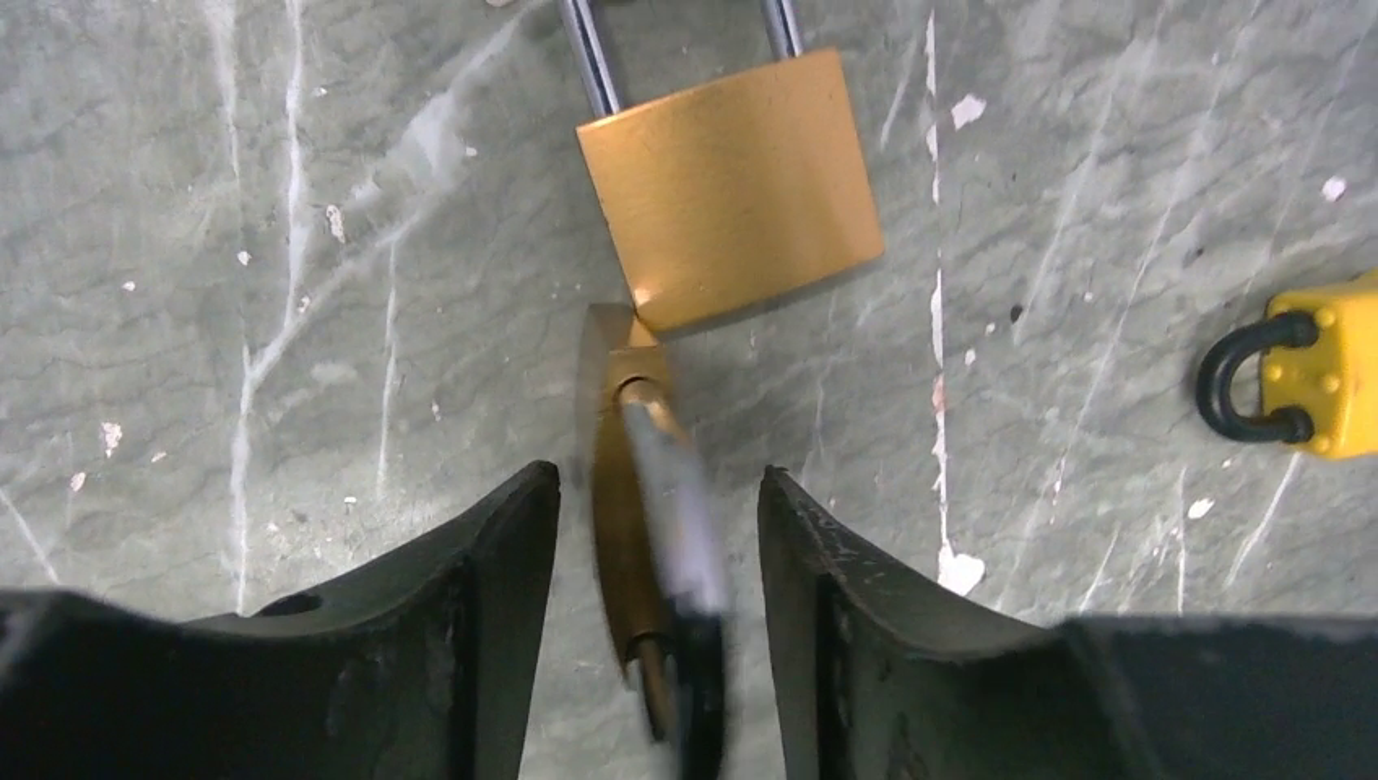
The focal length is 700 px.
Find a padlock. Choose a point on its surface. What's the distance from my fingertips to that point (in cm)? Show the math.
Where the fingertips would meet: pixel (658, 477), depth ≈ 14.9 cm
Padlock: pixel (725, 163), depth ≈ 14.3 cm
Forward = object depth − fingertip depth = 14.3 − 14.9 = -0.6 cm
Right of the fingertips ≈ 1.4 cm
Down from the fingertips ≈ -6.5 cm
Distance = √(forward² + right² + down²) = √((-0.6)² + 1.4² + (-6.5)²) = 6.7 cm
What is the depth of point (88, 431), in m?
0.149
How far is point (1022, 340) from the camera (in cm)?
18.4
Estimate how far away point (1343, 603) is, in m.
0.232
